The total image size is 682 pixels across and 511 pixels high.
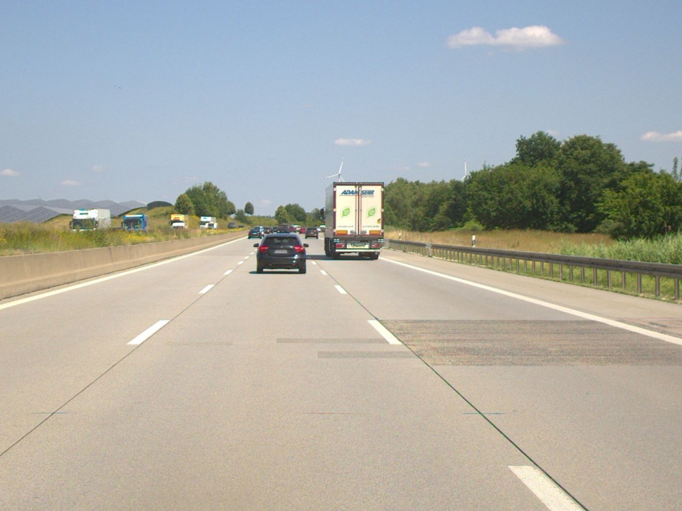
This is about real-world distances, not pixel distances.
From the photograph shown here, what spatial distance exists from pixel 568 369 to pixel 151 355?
4.95 metres

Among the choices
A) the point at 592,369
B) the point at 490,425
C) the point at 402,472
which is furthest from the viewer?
the point at 592,369

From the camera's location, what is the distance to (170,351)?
2065 cm

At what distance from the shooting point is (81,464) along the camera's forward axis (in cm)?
1080

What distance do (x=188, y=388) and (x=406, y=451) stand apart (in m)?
4.79

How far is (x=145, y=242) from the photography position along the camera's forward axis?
228 feet

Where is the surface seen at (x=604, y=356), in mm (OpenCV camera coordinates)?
(3223, 1232, 20500)

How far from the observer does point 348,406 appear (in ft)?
47.7

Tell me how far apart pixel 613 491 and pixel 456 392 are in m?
5.85

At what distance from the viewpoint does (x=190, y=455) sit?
11.2 meters

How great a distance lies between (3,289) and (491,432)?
23774 millimetres

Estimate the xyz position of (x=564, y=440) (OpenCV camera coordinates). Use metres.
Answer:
(1.62, 1.34, 12.21)

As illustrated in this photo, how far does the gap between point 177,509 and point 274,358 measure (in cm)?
1080

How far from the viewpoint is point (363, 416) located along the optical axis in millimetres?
13784

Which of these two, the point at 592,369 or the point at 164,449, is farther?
the point at 592,369

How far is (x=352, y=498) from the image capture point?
947 centimetres

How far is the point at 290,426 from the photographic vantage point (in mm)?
12927

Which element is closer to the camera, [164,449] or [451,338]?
[164,449]

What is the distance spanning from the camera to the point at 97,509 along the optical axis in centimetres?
910

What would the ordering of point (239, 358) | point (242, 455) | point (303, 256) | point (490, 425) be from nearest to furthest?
point (242, 455) < point (490, 425) < point (239, 358) < point (303, 256)

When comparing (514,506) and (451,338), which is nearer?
(514,506)

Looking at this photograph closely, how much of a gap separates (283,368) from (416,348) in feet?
12.5

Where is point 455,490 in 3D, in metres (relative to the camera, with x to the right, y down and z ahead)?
(0.67, 1.37, 9.84)
